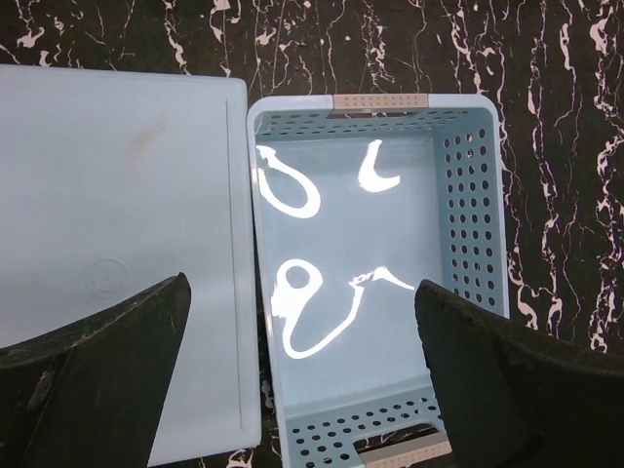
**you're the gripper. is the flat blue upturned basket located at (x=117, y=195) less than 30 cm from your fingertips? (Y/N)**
Y

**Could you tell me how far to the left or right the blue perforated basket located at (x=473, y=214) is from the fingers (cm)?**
right by 15.6 cm

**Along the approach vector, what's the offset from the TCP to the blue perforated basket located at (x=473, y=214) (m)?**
0.162 m

